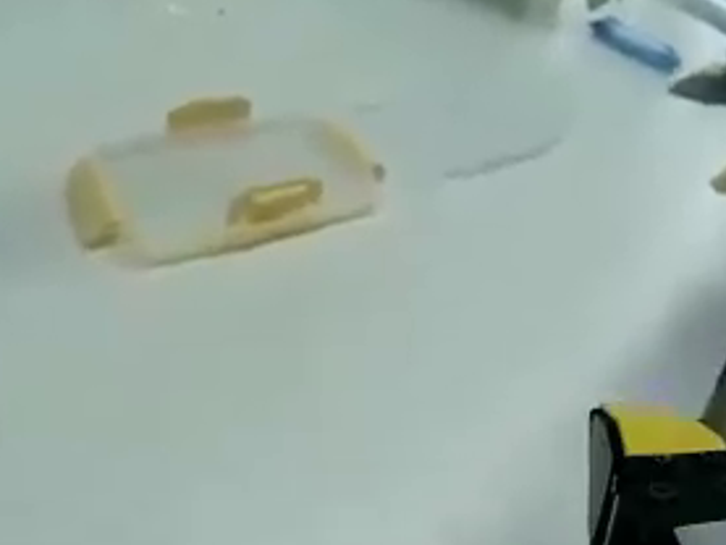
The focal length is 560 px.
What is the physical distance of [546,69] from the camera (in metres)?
0.66

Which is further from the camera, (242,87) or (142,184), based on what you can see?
(242,87)

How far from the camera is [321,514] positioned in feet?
0.70

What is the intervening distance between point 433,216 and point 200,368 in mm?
194

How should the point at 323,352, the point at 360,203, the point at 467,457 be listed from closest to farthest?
the point at 467,457
the point at 323,352
the point at 360,203

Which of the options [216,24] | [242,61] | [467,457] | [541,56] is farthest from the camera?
[541,56]

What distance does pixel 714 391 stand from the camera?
0.31 m

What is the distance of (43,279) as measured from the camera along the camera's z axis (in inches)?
9.98

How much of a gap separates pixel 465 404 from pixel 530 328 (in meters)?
0.07

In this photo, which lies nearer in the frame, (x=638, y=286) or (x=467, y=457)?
(x=467, y=457)

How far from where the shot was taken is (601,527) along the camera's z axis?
8.8 cm

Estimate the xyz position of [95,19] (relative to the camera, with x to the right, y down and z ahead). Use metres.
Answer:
(-0.273, -0.256, 0.481)

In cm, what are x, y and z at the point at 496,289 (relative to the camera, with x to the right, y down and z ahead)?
(8.3, 1.2, 33.8)

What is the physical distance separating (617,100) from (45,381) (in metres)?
0.69

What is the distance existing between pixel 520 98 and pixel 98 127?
42.7 centimetres

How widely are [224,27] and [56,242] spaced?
351 mm

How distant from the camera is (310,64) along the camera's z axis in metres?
0.50

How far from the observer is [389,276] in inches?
12.72

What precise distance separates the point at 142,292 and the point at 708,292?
41.4 cm

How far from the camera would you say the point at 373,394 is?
263 mm

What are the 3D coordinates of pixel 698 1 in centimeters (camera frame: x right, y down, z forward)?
(299.9, -207.4, 371.3)

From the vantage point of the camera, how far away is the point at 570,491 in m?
0.25

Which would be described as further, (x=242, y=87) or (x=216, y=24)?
(x=216, y=24)
